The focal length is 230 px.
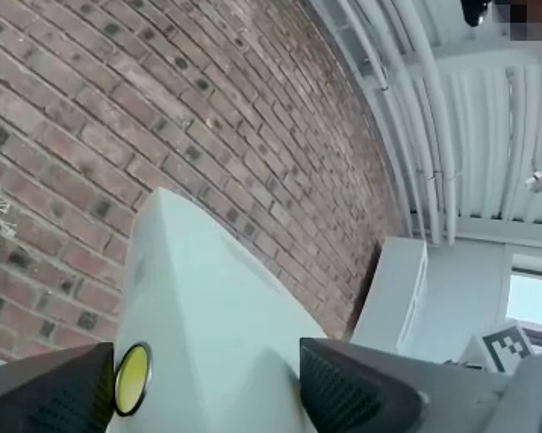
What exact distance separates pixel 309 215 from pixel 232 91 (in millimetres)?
543

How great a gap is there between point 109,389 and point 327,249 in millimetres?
1058

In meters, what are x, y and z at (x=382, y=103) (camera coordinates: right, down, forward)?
(0.746, -0.731, 1.424)

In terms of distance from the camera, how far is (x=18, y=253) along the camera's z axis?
264 millimetres

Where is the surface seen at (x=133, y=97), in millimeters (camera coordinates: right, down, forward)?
(-298, -282, 432)

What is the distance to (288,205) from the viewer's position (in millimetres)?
837

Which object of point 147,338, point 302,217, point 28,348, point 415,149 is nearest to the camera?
point 147,338

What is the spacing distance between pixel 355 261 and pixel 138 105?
4.200 feet

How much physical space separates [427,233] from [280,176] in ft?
7.346

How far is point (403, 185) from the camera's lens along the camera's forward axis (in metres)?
1.987

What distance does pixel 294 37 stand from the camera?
0.883 m

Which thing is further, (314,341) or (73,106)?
(73,106)

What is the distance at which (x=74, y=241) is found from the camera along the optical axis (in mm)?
349

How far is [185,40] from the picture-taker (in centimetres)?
52.0

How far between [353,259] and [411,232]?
1.634 m

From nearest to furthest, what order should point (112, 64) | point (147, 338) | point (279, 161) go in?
point (147, 338) < point (112, 64) < point (279, 161)

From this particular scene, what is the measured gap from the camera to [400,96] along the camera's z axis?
130.0cm

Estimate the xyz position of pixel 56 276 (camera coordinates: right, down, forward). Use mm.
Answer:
(-419, 116, 318)

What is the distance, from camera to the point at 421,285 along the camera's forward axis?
1.437 m

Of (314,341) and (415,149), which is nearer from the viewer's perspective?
(314,341)

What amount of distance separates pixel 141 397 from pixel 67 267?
46.2 cm

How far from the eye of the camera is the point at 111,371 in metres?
0.061

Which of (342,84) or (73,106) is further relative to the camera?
(342,84)
